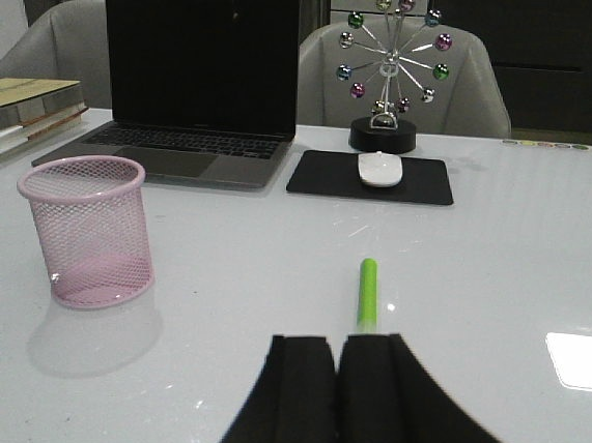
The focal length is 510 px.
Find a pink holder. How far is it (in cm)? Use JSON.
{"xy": [86, 201], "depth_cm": 36.8}
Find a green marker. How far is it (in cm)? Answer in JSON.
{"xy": [367, 309], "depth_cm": 40.1}
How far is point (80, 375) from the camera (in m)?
0.35
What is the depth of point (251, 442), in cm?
8.0
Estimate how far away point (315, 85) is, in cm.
101.4
